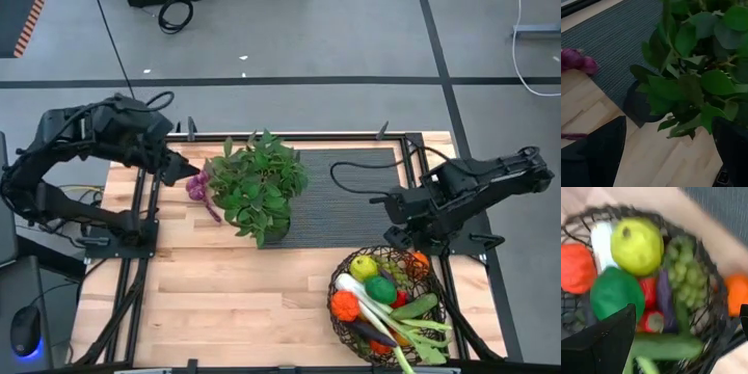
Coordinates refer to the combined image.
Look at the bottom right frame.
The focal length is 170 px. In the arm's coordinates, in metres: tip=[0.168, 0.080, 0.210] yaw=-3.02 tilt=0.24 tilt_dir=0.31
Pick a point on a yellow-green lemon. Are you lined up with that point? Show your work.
Yellow-green lemon: at (636, 246)
Spot straight below the gripper: (710, 245)
Gap right in the picture ≈ -0.082 m
Gap up in the picture ≈ 0.020 m
Picture right, in the arm's axes = (cos(yaw), sin(yaw)) = (cos(-3.02), sin(-3.02)) = (-0.993, -0.121)
Picture up, in the arm's axes = (-sin(yaw), cos(yaw)) = (0.121, -0.993)
Move = gap right · picture right + gap up · picture up = -0.082 · (-0.993, -0.121) + 0.020 · (0.121, -0.993) = (0.084, -0.010) m
Target = tip + move = (0.168, 0.080) + (0.084, -0.010) = (0.252, 0.070) m
Length of the move = √(0.084² + (-0.010)²) = 0.085 m
Lined up (within 0.02 m)? 0.085 ≥ 0.02, so no
